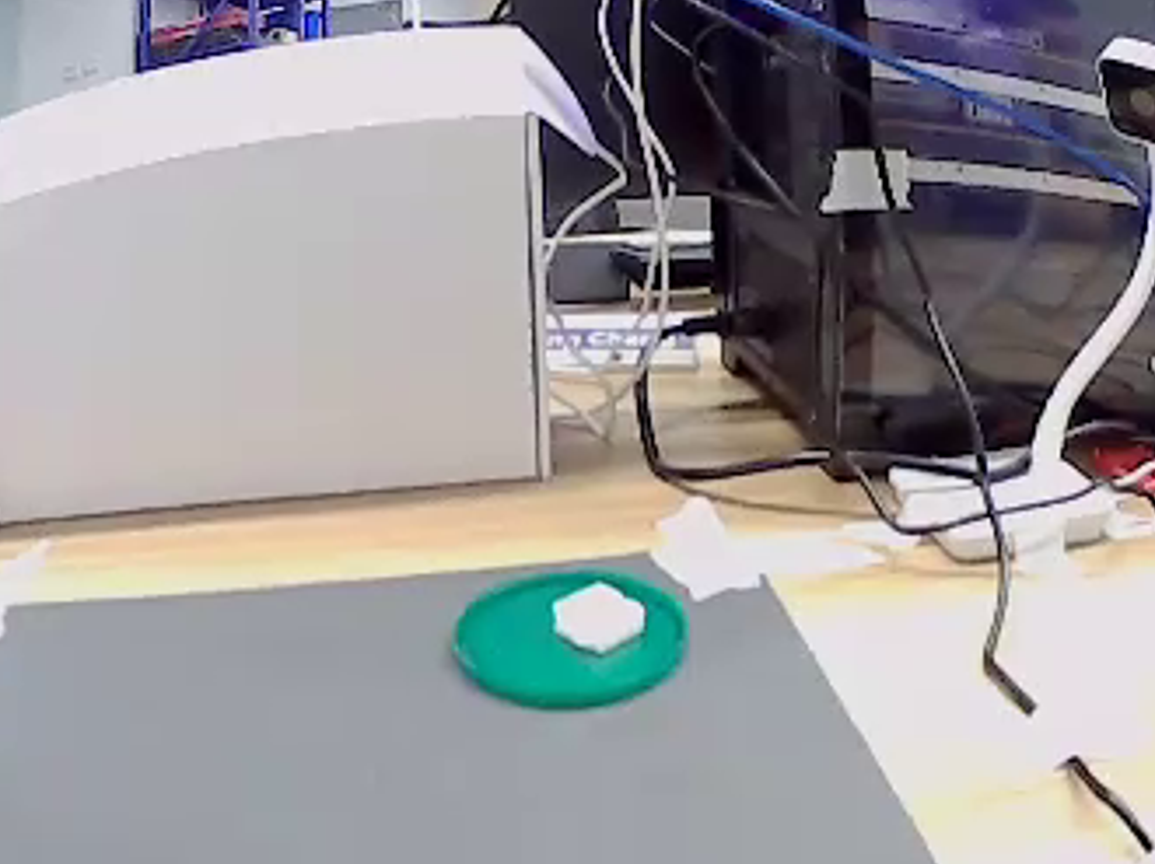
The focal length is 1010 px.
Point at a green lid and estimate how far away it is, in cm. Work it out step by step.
Pixel: (512, 648)
Edges: (456, 640), (684, 640)
Apparent size = 684 − 456 = 228 px
True size ≈ 8.5 cm
Depth = focal length × true size / apparent size = 1010 × 8.5 / 228 = 37.7 cm
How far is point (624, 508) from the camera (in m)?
0.485
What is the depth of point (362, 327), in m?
0.474
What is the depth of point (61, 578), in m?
0.431
